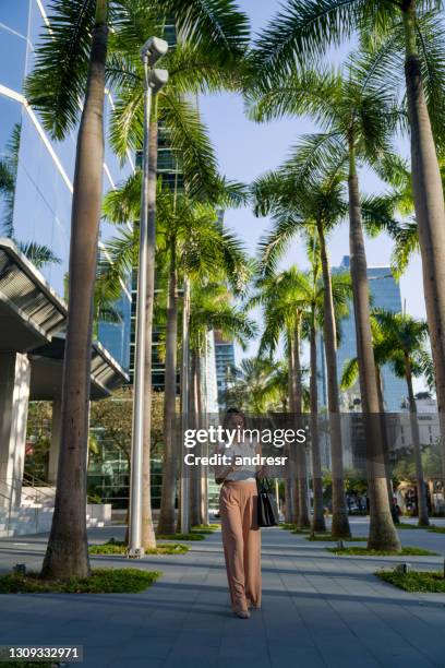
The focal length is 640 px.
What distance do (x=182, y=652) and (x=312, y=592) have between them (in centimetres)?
373

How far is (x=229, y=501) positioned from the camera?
6.39m

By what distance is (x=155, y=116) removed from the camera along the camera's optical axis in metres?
15.9

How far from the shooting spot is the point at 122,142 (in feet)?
55.5

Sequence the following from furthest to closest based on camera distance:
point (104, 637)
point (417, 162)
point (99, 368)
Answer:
point (99, 368) → point (417, 162) → point (104, 637)

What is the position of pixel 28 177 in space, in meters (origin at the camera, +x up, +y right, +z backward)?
(4.68, -5.78, -19.09)

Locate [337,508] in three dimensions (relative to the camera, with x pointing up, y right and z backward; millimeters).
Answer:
(-5202, 3441, -19109)

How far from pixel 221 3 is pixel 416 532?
22.1 m

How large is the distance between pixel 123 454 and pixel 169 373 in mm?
26232

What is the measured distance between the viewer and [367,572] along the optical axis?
398 inches

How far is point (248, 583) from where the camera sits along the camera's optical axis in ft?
21.1

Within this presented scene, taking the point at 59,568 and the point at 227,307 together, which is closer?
the point at 59,568

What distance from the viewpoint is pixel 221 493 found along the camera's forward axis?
6473mm

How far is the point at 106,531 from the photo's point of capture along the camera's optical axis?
1059 inches

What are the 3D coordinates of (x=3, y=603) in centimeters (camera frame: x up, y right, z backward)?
(-289, -235, -686)

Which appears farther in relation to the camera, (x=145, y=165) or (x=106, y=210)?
(x=106, y=210)

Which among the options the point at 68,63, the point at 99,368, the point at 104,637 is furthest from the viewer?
the point at 99,368

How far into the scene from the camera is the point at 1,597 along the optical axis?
7.27 metres

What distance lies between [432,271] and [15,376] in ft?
59.1

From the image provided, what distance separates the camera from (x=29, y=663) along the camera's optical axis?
13.9 ft

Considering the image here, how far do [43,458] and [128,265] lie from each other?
83.9 feet

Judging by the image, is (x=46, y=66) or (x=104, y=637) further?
(x=46, y=66)

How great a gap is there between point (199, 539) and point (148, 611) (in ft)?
47.4
